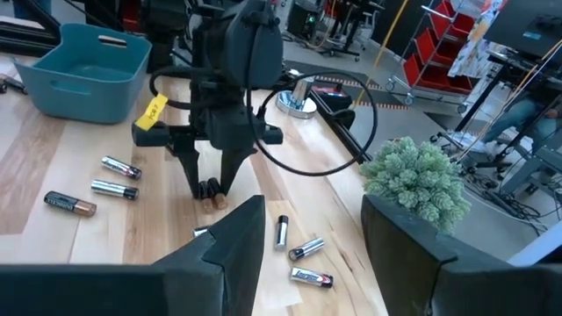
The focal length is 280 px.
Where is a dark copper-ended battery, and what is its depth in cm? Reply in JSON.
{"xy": [55, 198], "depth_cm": 29.7}
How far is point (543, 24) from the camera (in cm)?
222.2
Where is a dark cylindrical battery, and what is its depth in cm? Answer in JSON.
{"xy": [118, 166], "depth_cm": 36.1}
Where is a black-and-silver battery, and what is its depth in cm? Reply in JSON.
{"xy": [106, 188], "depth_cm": 33.1}
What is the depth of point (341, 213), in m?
0.438
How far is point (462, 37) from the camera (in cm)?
347.9
